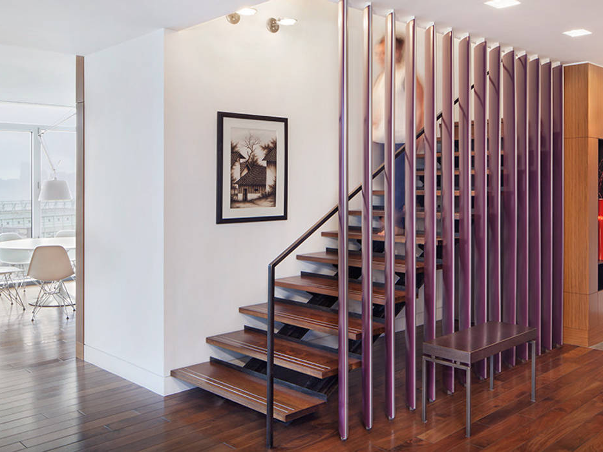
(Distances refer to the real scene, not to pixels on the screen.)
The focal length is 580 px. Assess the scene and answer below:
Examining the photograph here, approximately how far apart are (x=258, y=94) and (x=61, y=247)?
11.3 feet

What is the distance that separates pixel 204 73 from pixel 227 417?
2437mm

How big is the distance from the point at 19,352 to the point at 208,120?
2.89m

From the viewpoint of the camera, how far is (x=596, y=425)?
11.9 ft

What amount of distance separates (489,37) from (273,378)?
10.0 feet

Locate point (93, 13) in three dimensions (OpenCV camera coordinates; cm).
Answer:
(-132, -134, 365)

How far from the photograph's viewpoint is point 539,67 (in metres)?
5.10

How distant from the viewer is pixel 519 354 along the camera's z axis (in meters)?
5.04

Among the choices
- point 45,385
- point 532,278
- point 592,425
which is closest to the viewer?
point 592,425

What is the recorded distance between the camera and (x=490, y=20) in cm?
404

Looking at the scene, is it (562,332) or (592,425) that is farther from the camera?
(562,332)

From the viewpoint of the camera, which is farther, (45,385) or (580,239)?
(580,239)

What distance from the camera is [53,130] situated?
381 inches

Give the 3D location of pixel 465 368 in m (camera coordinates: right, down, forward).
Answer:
(0.98, 0.86, 3.48)

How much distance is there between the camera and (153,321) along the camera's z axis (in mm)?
4227

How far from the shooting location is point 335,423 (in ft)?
12.0

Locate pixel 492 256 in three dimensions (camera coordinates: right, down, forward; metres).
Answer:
(1.58, 0.25, 4.77)

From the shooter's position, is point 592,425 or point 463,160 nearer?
point 592,425

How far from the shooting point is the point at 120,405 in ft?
12.9

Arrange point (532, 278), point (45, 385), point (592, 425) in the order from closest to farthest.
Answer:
1. point (592, 425)
2. point (45, 385)
3. point (532, 278)

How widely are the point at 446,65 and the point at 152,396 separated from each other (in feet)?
10.4

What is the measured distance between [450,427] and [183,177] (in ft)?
8.10

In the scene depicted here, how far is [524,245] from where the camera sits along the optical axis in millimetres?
5045
